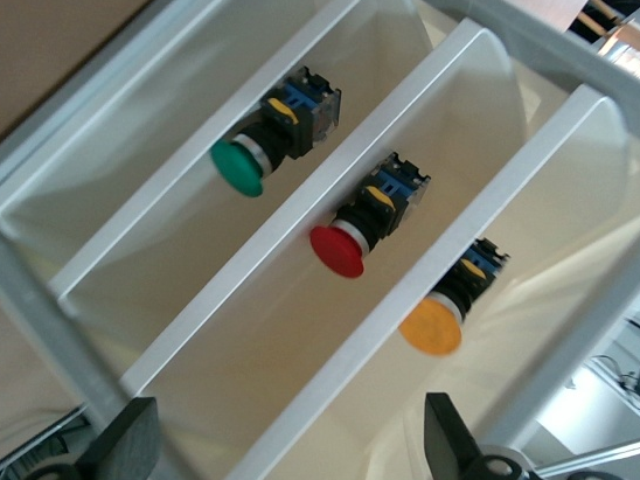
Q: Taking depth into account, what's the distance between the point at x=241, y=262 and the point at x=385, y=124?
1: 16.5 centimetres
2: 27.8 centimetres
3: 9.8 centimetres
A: 3: 9.8 centimetres
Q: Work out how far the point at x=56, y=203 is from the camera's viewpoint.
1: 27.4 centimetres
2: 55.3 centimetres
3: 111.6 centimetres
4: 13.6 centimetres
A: 1: 27.4 centimetres
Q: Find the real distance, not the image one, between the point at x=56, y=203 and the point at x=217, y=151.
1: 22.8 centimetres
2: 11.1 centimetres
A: 2: 11.1 centimetres
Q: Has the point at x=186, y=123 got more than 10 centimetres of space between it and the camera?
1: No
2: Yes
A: 2: Yes
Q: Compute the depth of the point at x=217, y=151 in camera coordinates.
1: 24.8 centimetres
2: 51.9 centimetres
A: 1: 24.8 centimetres
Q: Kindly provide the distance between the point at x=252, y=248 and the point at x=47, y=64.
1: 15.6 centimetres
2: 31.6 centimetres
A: 1: 15.6 centimetres
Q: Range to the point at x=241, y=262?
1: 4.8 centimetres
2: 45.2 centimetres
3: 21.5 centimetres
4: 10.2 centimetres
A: 3: 21.5 centimetres
